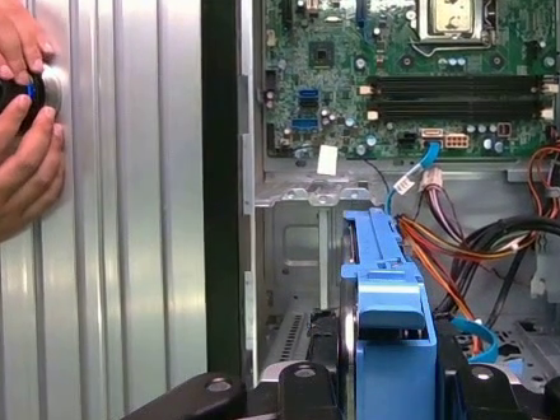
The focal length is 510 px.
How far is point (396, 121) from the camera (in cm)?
42.1
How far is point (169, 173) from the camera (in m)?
0.45
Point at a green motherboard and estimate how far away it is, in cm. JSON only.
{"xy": [410, 37], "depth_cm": 41.9}
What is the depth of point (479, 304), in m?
0.44
